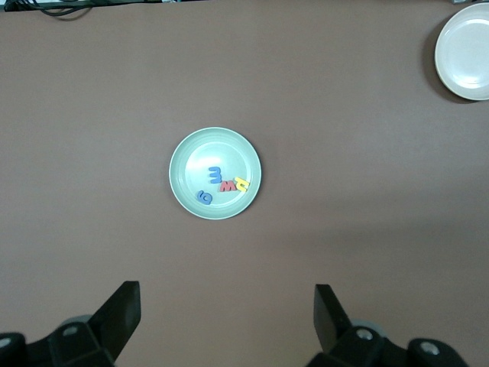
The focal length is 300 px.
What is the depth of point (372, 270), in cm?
67.3
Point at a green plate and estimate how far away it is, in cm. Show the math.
Pixel: (184, 153)
Edge pixels: (169, 173), (262, 173)
Size in the image = 262 − 169 = 93 px
Actual size ≈ 20.2 cm
Distance = focal length × actual size / size in the image = 300 × 20.2 / 93 = 65.2 cm
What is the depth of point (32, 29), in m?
0.655
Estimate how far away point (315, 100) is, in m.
0.655
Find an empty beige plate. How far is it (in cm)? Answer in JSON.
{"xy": [466, 50], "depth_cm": 64.2}
